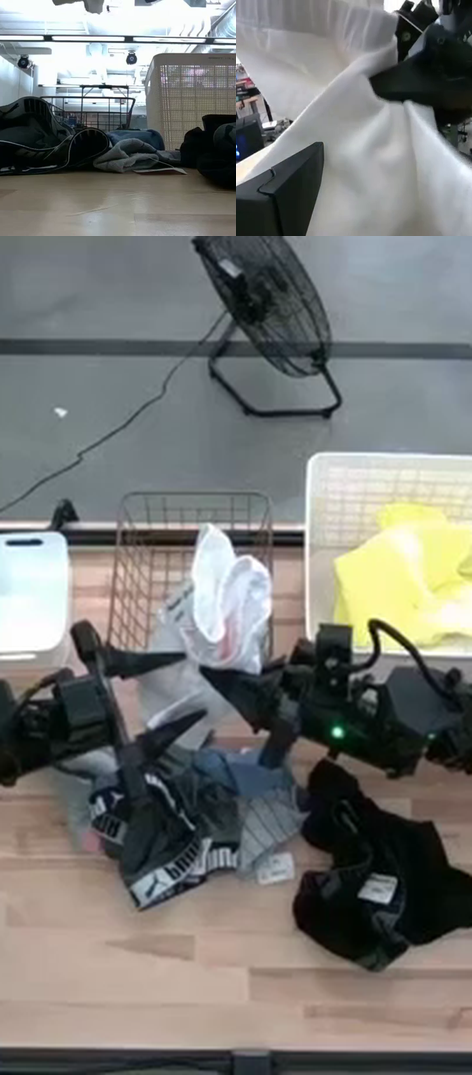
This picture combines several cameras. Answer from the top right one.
Prompt: Give me the fingertip distance to the white cloth located at (379, 72).
(a) 23 millimeters (b) 48 millimeters
Response: (b) 48 millimeters

